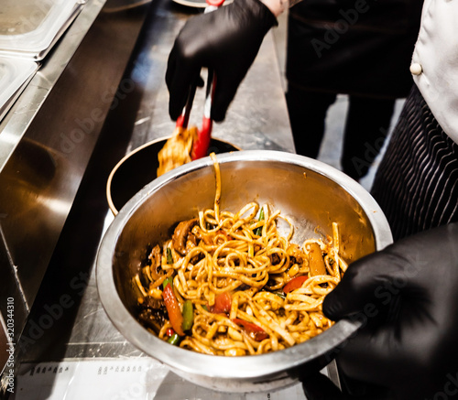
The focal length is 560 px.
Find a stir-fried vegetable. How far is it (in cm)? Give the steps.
Location: (173, 308)
Endpoints: (166, 279), (180, 335)
Size in the image = √((180 − 166)² + (335 − 279)²) = 58 px
Real size ≈ 6.6 cm
Depth = focal length × real size ÷ size in the image = 560 × 6.6 ÷ 58 = 63.7 cm
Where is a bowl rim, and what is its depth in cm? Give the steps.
Location: (223, 362)
Endpoints: (113, 323), (385, 221)
Size in the image = √((385 − 113)² + (323 − 221)²) = 290 px
Real size ≈ 27.4 cm
Depth = focal length × real size ÷ size in the image = 560 × 27.4 ÷ 290 = 52.9 cm
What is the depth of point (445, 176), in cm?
73.9
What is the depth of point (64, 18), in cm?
83.5
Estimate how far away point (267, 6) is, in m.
0.801
